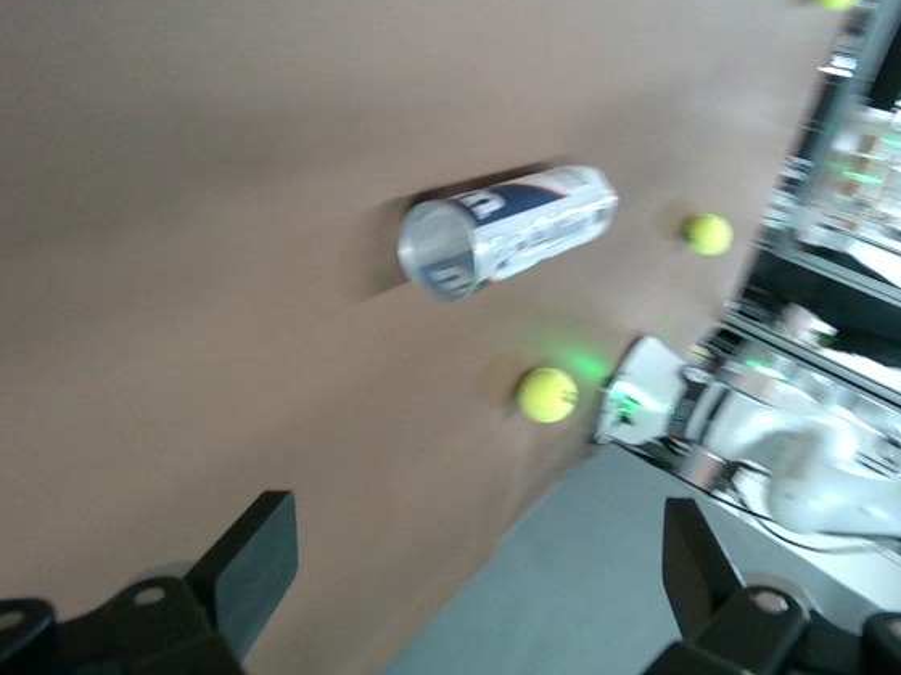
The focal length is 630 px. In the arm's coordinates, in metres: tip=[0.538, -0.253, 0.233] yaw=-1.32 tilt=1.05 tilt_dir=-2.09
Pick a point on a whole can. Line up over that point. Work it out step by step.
Whole can: pixel (467, 241)
Spot straight below the gripper: (70, 217)
Offset right in the picture ≈ 0.194 m
Offset up in the picture ≈ -0.106 m
Picture right, in the arm's axes = (cos(yaw), sin(yaw)) = (cos(-1.32), sin(-1.32)) = (0.248, -0.969)
Picture up, in the arm's axes = (-sin(yaw), cos(yaw)) = (0.969, 0.248)
Move = offset right × picture right + offset up × picture up = 0.194 × (0.248, -0.969) + (-0.106) × (0.969, 0.248) = (-0.055, -0.214) m
Target = tip + move = (0.538, -0.253) + (-0.055, -0.214) = (0.483, -0.467) m
Distance to move = √((-0.055)² + (-0.214)²) = 0.221 m
Lined up already (within 0.02 m)? 0.221 ≥ 0.02, so no
